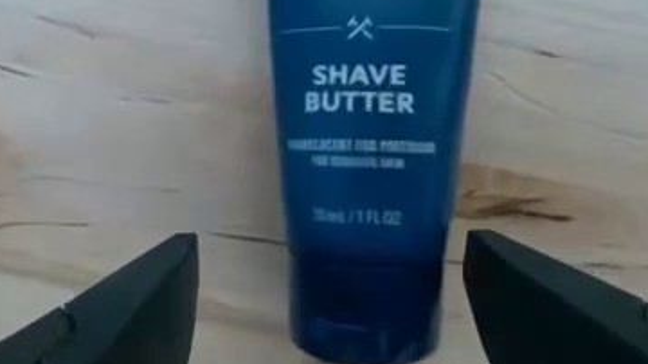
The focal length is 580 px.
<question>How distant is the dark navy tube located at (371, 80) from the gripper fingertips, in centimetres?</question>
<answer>3.2</answer>
